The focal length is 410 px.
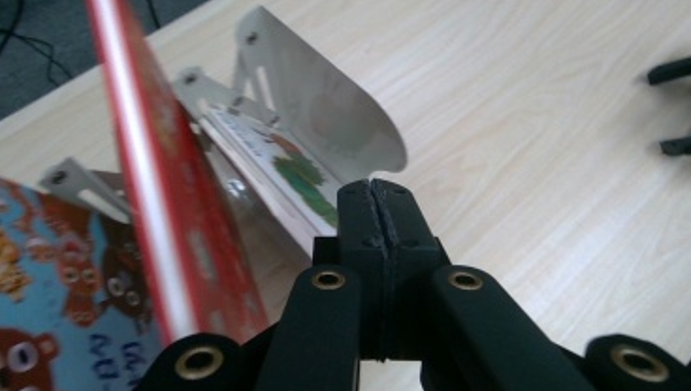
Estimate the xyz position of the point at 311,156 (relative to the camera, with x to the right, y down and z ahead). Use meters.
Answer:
(-0.033, -0.038, 0.397)

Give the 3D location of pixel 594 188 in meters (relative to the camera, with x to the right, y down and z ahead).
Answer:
(0.246, -0.007, 0.410)

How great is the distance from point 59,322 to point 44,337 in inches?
0.48

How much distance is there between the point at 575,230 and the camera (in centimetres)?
39.4

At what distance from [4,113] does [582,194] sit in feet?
4.79

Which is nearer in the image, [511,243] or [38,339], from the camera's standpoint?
[38,339]

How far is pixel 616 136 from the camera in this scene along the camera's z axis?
17.01 inches

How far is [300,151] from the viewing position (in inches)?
15.07

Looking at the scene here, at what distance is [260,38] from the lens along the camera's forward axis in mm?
284

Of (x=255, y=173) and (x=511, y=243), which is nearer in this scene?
(x=255, y=173)

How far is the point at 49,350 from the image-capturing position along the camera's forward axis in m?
0.18

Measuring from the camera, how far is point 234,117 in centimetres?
31.8

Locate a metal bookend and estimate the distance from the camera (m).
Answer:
(332, 117), 0.301 m

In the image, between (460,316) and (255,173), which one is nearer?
(460,316)

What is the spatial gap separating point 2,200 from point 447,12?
47.0 centimetres

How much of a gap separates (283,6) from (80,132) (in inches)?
10.61

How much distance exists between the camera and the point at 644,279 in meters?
0.38

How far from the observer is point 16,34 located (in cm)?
126.1
